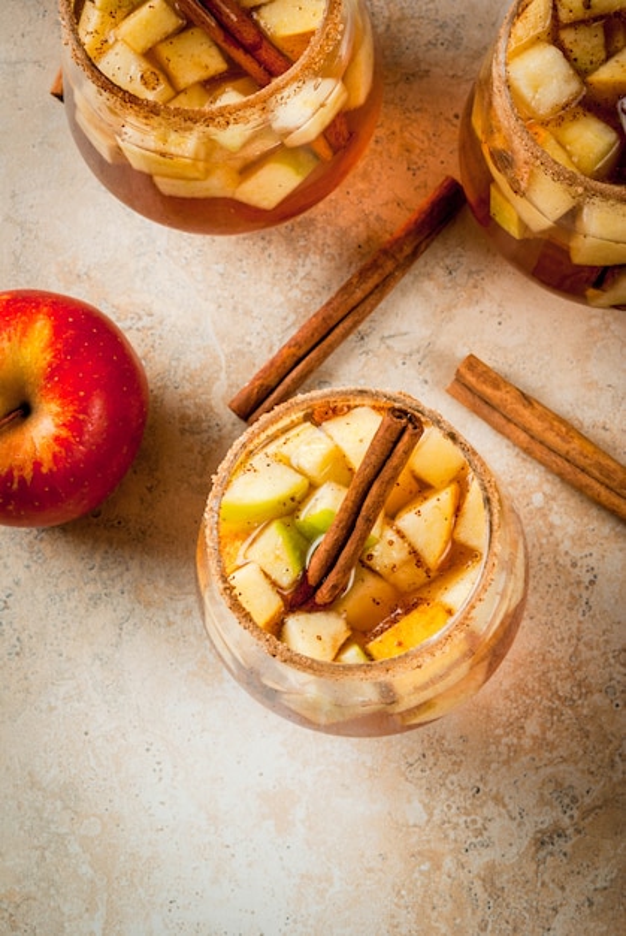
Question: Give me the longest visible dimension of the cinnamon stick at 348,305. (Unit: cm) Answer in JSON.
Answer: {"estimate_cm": 10.2}

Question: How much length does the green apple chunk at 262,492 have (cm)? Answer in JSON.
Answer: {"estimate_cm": 2.6}

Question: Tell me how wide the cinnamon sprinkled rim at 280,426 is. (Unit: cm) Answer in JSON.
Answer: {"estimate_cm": 8.0}

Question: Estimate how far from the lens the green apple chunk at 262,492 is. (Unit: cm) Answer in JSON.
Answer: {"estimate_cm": 51.6}

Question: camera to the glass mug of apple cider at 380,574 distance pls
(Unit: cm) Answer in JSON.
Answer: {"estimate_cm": 51.1}

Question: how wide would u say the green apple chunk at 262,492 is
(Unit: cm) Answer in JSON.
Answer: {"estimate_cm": 1.7}

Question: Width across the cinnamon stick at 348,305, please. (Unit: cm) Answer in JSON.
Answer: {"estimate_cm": 1.2}

